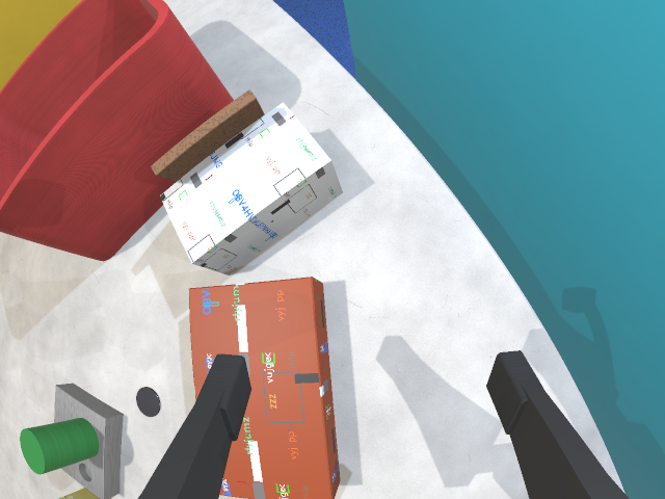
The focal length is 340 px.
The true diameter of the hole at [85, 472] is 0.7 inches.
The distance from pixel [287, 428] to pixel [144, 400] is 5.2 inches.
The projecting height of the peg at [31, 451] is 2.3 inches.
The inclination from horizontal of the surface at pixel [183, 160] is 74 degrees.
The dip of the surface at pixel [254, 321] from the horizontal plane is 0 degrees.
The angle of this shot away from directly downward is 15 degrees.
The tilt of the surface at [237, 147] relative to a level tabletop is 0 degrees.
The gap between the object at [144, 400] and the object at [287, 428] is 2.2 inches.
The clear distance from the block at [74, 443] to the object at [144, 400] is 0.9 inches.
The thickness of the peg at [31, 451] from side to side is 1.4 inches.
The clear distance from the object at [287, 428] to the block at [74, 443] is 3.9 inches.
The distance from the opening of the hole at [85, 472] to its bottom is 0.3 inches.
